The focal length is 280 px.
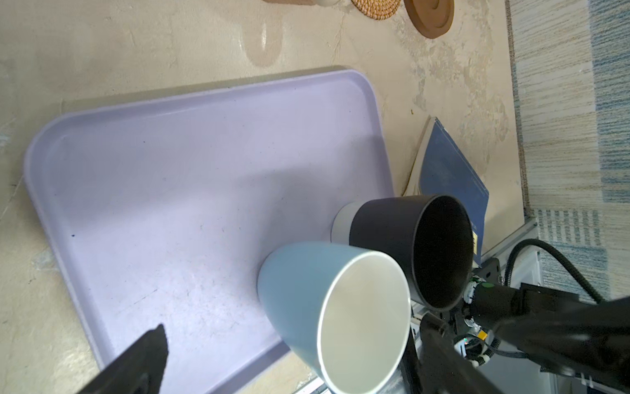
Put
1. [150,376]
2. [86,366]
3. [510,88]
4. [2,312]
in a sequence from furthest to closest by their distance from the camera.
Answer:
[510,88] → [86,366] → [2,312] → [150,376]

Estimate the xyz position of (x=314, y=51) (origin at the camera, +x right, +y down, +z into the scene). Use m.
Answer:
(-0.002, -0.141, 0.283)

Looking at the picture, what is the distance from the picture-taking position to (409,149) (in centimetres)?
37.9

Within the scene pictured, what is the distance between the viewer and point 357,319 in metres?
0.22

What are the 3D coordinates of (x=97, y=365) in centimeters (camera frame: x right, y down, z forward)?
(-13.8, 10.0, 16.7)

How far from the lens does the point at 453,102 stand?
1.460 ft

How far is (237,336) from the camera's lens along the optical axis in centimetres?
23.3

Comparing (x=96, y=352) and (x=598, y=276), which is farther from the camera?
(x=598, y=276)

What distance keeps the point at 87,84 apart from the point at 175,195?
89 mm

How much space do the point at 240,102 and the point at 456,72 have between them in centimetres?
37.3

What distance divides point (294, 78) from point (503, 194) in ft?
1.59

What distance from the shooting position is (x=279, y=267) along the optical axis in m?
0.22

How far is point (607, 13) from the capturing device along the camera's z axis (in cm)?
50.5

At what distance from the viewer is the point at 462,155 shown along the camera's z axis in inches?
17.39

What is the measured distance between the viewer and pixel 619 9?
49.5 cm

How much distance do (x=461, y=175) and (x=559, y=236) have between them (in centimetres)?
35.7

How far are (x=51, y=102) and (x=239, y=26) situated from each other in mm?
150

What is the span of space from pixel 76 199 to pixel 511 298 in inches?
18.80

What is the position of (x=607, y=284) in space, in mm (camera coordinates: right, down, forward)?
(554, 155, 585)

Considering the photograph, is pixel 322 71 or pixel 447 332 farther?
pixel 447 332

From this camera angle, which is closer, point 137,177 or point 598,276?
point 137,177

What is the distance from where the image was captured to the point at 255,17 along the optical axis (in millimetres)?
243

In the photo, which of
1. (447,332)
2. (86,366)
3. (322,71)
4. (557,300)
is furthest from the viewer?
(447,332)
